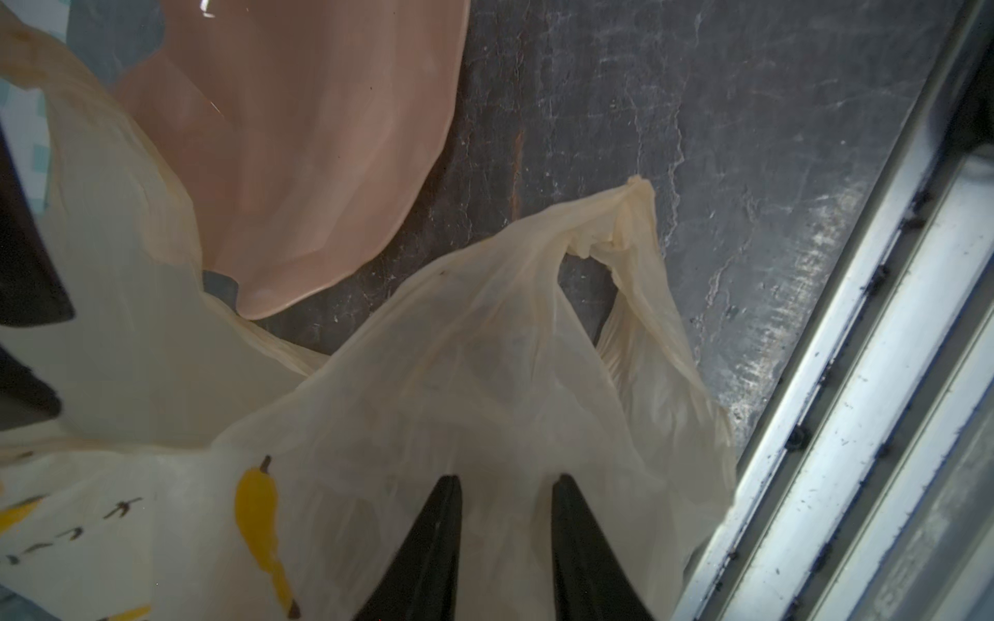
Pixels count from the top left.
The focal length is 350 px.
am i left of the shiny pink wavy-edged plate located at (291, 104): no
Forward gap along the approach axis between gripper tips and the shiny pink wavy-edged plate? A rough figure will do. 220 mm
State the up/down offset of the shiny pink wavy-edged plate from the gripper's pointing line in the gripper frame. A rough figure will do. 93 mm up
